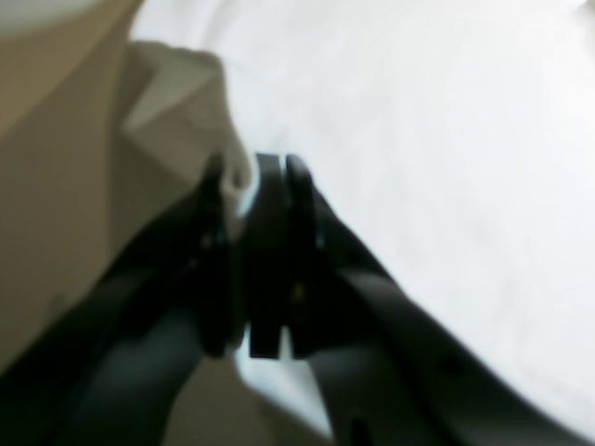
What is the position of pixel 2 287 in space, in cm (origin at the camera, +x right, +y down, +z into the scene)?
(-9.9, 2.2, 15.3)

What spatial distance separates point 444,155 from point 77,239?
9.20 inches

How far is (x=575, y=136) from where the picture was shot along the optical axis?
441 mm

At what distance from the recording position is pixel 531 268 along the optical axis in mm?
341

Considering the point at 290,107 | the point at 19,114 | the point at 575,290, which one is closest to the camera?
the point at 19,114

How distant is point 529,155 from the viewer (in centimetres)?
38.5

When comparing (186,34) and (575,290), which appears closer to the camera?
(186,34)

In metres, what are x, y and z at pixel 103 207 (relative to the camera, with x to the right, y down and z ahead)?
(-0.074, -0.006, 0.178)

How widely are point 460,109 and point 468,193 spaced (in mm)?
65

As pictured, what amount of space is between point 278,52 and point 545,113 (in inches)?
10.68

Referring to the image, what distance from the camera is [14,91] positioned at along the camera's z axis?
17.4 centimetres

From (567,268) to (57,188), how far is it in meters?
0.35

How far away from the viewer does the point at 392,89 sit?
0.30 meters

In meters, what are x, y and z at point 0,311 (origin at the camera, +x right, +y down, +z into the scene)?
(-0.098, 0.030, 0.151)

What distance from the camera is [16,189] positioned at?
164mm

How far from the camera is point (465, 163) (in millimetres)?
329

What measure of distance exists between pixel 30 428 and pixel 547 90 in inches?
18.65

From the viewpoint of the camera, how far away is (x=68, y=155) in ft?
0.58

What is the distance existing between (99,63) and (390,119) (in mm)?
170

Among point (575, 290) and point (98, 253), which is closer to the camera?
point (98, 253)

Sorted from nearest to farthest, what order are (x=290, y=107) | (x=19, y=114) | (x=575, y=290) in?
(x=19, y=114), (x=290, y=107), (x=575, y=290)

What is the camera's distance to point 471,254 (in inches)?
11.99
